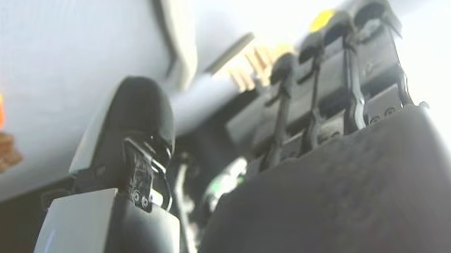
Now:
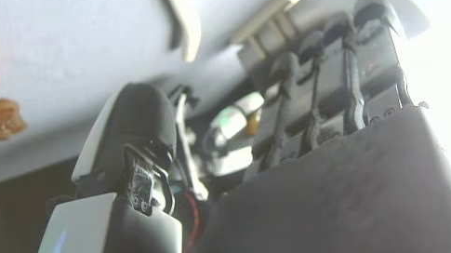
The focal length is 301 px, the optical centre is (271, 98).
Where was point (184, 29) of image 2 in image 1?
[182, 60]
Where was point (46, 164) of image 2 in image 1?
[25, 191]
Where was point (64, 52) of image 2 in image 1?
[67, 88]
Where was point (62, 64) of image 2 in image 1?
[63, 99]
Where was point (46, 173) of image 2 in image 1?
[25, 200]
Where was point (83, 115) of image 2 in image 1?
[72, 143]
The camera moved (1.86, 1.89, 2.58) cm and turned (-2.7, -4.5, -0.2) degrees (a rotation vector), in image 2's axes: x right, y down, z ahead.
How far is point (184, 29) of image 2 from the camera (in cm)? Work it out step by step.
Same point in image 1: (182, 60)
Lens distortion: small
Corrected for the turn = (182, 60) rotated by (2.7, 4.5, 0.2) degrees = (207, 46)
Disparity in x = 207 − 184 = 23 px
Pixels from centre = 207 − 271 = -64 px
Depth = (focal length × move right − pixels from centre × move ahead) / disparity = (301 × 1.86 − (-64) × 2.58) / 23 = (559.86 − (-165.12)) / 23 = 724.98 / 23 = 31.5 cm
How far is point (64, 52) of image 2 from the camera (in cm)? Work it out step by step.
Same point in image 1: (67, 88)
Lens distortion: small
Corrected for the turn = (67, 88) rotated by (2.7, 4.5, 0.2) degrees = (99, 74)
Disparity in x = 99 − 64 = 35 px
Pixels from centre = 99 − 271 = -172 px
Depth = (focal length × move right − pixels from centre × move ahead) / disparity = (301 × 1.86 − (-172) × 2.58) / 35 = (559.86 − (-443.76)) / 35 = 1003.62 / 35 = 28.7 cm
